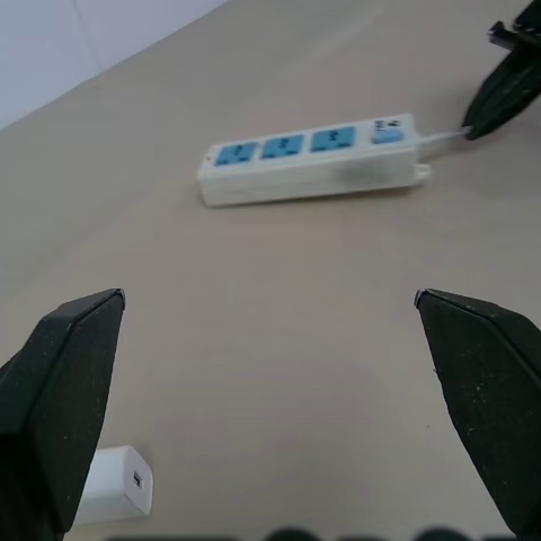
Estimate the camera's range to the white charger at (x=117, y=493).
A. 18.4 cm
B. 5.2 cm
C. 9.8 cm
A
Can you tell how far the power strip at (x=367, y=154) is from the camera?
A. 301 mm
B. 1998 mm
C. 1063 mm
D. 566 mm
A
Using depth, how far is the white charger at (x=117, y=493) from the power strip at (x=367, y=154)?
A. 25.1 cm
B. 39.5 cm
A
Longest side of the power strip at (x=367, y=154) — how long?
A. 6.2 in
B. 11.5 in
A
